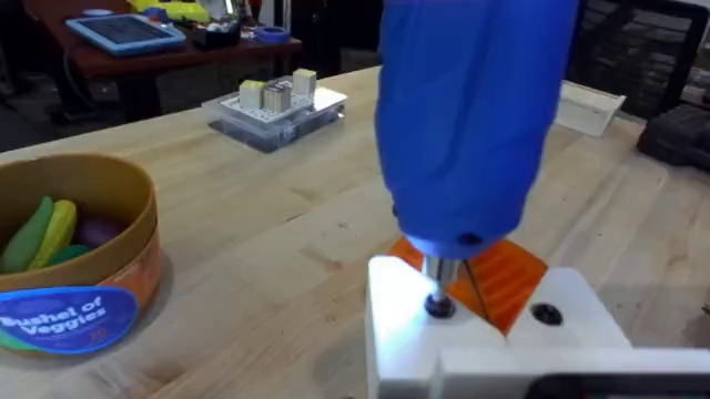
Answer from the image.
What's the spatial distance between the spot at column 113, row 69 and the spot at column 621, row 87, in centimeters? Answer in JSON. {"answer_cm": 158.0}
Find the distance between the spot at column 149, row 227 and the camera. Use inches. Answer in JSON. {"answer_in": 11.4}
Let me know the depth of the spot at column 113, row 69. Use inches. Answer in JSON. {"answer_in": 50.3}
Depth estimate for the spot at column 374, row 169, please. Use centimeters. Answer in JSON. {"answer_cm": 56.5}
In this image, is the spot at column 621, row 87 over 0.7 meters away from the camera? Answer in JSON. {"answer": true}
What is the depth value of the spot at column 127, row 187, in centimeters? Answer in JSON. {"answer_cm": 32.7}
